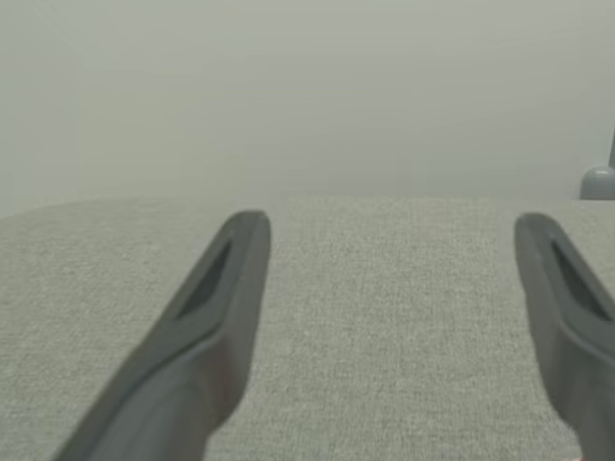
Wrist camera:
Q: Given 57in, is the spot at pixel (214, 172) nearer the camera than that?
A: Yes.
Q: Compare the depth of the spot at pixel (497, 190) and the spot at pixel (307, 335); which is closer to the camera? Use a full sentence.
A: Measured from the camera, the closer of the spot at pixel (497, 190) and the spot at pixel (307, 335) is the spot at pixel (307, 335).
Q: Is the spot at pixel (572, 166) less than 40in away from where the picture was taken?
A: Yes.
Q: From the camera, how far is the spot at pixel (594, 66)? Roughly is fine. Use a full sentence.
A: The scene depth at the spot at pixel (594, 66) is 24in.
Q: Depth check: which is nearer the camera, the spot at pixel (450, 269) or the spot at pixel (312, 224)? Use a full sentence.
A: Looking at the spot at pixel (450, 269) and the spot at pixel (312, 224), what sits nearer the lens is the spot at pixel (450, 269).
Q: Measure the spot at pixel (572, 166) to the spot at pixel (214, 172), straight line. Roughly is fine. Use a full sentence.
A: The distance from the spot at pixel (572, 166) to the spot at pixel (214, 172) is 16in.
